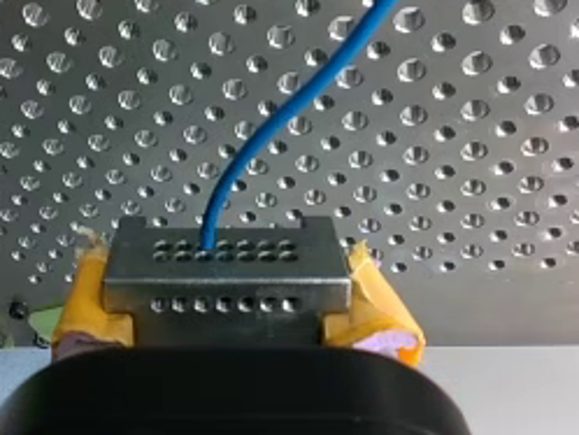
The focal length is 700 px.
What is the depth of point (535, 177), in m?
0.269
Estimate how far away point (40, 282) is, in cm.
36.8
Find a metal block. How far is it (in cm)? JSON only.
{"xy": [240, 294], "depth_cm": 11.6}
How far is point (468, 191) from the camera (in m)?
0.277
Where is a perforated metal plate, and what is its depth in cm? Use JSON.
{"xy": [43, 33], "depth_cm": 24.4}
